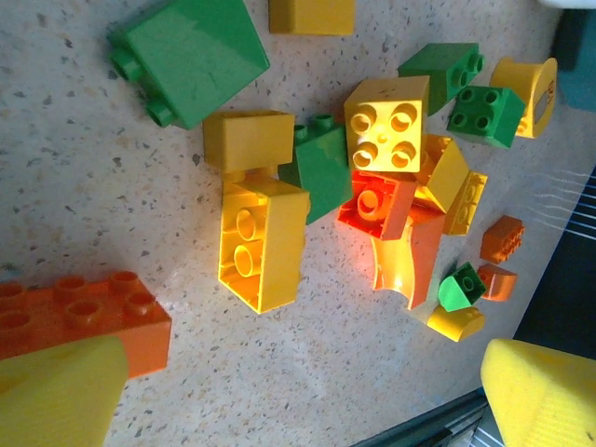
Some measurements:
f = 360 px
the spot at pixel (74, 377) or the orange brick at (79, 312) nearer to camera
the spot at pixel (74, 377)
the spot at pixel (214, 214) or the spot at pixel (313, 239) nearer to camera
the spot at pixel (214, 214)
the spot at pixel (551, 51) or the yellow brick at (261, 242) nearer to camera
the yellow brick at (261, 242)
the spot at pixel (236, 298) or the spot at pixel (292, 155) nearer to camera
the spot at pixel (292, 155)
